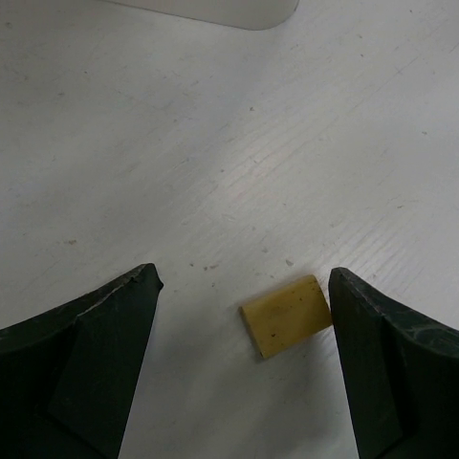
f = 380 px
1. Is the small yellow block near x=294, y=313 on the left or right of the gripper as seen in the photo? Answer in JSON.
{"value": "right"}
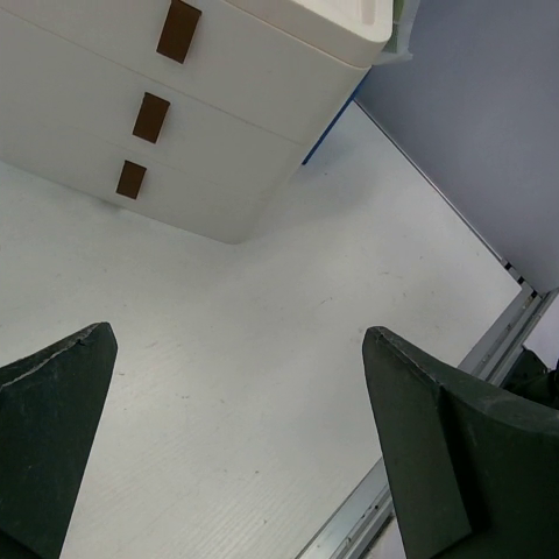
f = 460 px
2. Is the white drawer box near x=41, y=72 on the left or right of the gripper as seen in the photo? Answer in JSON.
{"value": "left"}
